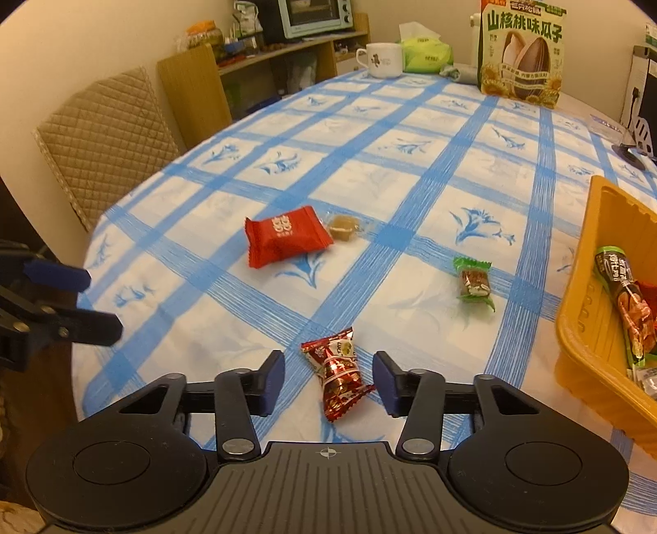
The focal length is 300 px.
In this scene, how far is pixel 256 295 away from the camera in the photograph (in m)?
0.23

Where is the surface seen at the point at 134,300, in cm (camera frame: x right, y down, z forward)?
(-18.2, 1.6, 24.8)

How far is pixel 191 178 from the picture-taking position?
37.8 cm

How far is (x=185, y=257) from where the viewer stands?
27.3 cm

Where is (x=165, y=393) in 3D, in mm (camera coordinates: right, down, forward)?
(-48, 32, 78)

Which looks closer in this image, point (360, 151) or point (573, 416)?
point (573, 416)

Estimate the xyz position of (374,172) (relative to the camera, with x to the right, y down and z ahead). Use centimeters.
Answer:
(5.1, -12.3, 32.1)

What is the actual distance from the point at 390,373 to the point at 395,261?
14.8cm

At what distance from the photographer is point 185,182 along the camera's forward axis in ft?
1.22

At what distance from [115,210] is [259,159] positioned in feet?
0.77

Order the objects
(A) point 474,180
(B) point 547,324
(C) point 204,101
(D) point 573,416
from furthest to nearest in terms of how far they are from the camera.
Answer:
(C) point 204,101 > (A) point 474,180 > (B) point 547,324 > (D) point 573,416

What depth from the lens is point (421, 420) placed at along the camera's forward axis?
0.216 ft

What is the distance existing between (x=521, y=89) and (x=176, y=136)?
1.24m

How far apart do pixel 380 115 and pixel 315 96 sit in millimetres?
187

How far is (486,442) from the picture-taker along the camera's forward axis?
0.176 feet

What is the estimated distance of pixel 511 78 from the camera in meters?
0.45

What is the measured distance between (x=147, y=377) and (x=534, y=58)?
793mm

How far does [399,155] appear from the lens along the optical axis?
1.122 feet

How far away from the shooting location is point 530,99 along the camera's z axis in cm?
46.9

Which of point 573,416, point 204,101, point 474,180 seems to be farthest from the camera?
point 204,101

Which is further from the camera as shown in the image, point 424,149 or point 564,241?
point 424,149

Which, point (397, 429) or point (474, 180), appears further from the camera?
point (474, 180)

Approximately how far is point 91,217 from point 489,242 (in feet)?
3.54
